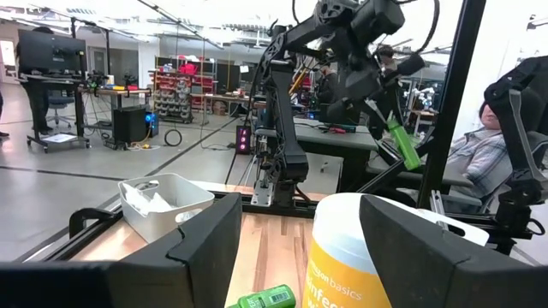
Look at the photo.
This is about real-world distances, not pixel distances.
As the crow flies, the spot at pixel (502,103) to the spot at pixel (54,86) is 14.7ft.
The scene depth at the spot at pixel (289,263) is 1.7ft.
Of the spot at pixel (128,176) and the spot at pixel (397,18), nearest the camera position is the spot at pixel (397,18).
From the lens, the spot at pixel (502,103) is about 2.3ft away.
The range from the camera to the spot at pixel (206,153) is 13.5ft.
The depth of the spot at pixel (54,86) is 11.5ft.
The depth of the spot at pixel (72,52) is 11.4ft.
